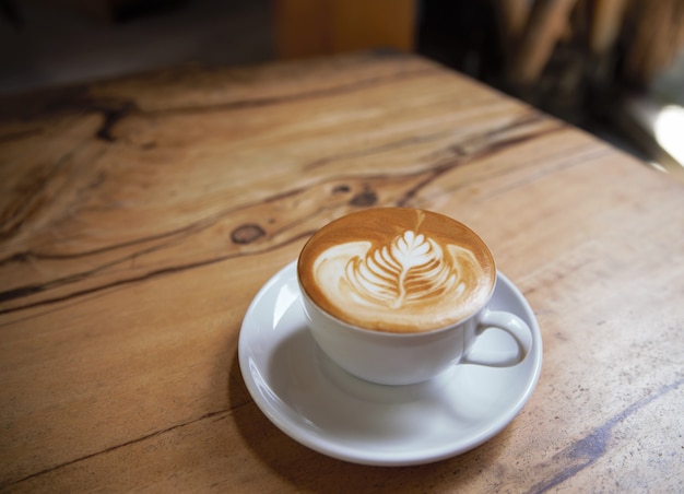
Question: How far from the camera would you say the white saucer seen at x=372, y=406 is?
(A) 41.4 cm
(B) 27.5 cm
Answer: (A)

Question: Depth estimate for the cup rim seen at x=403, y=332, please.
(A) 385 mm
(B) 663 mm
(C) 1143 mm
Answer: (A)

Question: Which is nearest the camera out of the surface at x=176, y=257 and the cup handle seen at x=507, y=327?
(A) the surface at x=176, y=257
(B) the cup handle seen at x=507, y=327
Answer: (B)

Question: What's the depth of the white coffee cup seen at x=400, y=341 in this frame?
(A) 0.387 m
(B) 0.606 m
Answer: (A)

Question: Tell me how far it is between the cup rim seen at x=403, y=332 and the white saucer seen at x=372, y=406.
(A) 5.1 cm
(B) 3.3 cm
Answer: (A)

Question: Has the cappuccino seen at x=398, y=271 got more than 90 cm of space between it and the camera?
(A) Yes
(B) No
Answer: (B)

